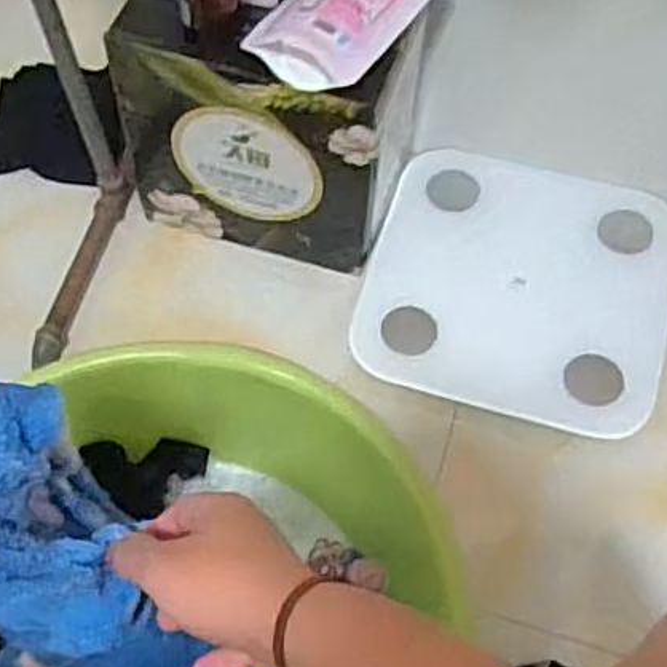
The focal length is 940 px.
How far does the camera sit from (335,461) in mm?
787

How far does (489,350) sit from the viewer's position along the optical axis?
3.059 ft

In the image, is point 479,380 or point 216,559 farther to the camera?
point 479,380

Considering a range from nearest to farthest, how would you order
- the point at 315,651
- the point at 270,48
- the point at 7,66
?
the point at 315,651 → the point at 270,48 → the point at 7,66

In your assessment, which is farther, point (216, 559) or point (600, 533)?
point (600, 533)

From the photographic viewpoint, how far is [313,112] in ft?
2.618

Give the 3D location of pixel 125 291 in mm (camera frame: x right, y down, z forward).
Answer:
(-215, -44, 959)

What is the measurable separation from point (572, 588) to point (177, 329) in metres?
0.456

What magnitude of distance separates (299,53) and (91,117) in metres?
0.236

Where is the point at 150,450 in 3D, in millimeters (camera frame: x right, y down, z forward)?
(-166, 106, 838)

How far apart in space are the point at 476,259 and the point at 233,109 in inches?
11.72

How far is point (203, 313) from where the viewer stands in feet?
3.188

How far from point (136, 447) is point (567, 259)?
18.70 inches

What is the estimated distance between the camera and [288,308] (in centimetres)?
98.4

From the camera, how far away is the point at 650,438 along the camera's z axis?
877 mm

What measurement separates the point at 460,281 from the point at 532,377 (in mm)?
123

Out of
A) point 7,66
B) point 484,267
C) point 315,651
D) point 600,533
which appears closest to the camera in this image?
point 315,651

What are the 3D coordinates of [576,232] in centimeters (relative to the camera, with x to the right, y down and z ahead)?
(24.9, -10.3, 100.1)

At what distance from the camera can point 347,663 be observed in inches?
12.99

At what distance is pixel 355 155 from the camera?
83.7cm

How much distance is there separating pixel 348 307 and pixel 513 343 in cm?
17.0

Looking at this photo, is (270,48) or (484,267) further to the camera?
(484,267)

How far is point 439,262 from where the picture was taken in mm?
973
